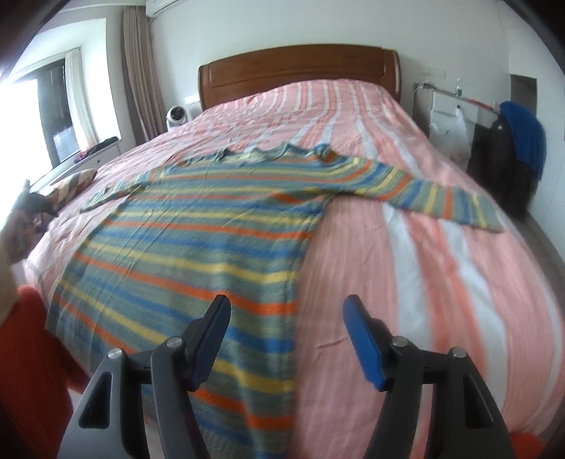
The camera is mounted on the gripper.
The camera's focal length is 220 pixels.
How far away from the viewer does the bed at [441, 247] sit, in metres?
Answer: 0.190 metres
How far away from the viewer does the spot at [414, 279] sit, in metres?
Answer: 0.165 metres
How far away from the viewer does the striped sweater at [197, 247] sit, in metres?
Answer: 0.210 metres
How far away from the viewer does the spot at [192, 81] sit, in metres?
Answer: 1.647 metres
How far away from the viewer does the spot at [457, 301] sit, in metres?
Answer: 0.138 metres
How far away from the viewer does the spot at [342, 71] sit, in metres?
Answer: 1.279 metres
